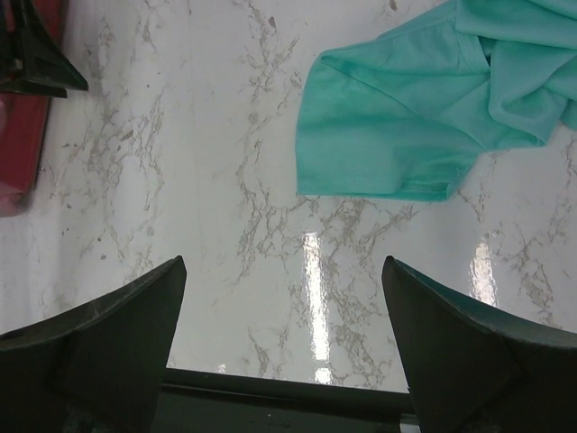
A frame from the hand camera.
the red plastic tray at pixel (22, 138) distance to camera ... 51 centimeters
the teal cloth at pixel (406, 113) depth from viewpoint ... 32 centimeters
